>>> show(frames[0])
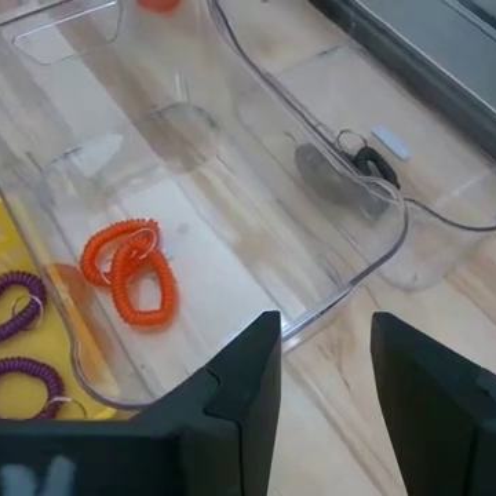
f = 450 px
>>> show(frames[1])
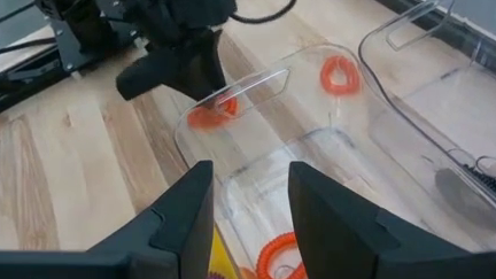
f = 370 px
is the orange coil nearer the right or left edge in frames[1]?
right
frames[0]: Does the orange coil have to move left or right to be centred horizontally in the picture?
right
